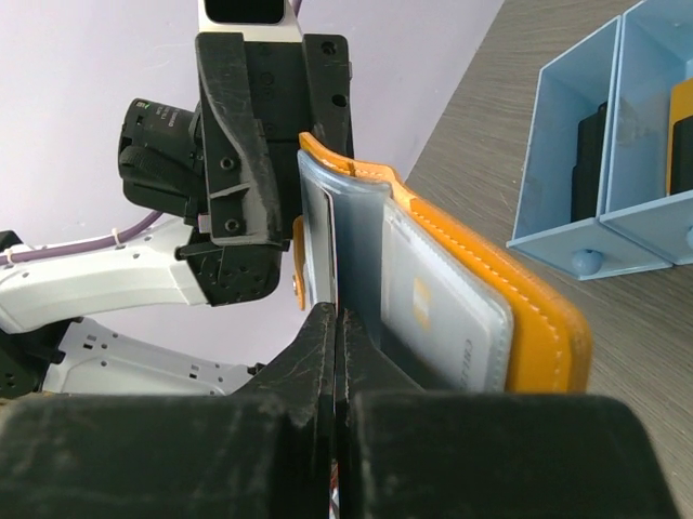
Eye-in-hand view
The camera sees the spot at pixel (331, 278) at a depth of 15 centimeters.
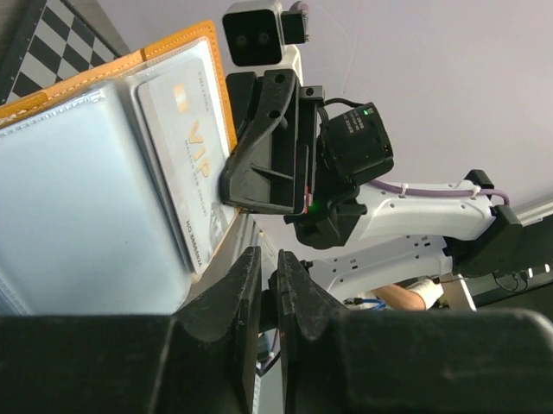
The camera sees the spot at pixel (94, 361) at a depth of 3 centimeters.
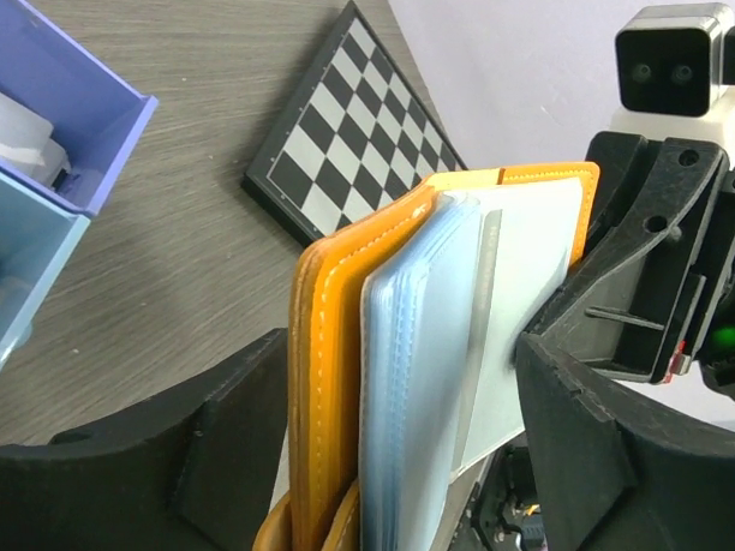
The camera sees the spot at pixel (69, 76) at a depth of 25 centimeters.
